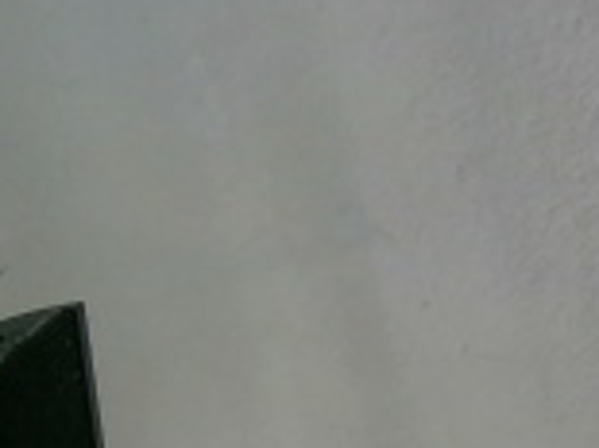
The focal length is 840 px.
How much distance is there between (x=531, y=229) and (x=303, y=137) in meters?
0.055

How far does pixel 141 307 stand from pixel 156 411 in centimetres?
2.5

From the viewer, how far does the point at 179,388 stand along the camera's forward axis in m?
0.198

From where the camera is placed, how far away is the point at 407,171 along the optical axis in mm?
188

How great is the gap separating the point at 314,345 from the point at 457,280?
0.036 m

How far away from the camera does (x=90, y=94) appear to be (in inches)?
7.50

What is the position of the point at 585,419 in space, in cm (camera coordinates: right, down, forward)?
(6.9, 4.7, 19.3)

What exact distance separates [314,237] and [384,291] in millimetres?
20

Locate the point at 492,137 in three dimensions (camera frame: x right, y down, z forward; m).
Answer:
(0.043, -0.019, 0.186)

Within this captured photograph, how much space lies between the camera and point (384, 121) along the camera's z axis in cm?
18.7

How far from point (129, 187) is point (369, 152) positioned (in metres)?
0.053

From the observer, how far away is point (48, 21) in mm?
189

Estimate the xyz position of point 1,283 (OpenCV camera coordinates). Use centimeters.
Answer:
(-6.6, 1.4, 19.7)

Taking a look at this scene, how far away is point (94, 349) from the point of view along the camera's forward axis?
19.8 cm

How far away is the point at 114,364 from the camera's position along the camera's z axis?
0.198 metres

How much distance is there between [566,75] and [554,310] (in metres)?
0.053

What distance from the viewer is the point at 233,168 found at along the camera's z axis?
19.0cm

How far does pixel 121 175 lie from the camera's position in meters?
0.192
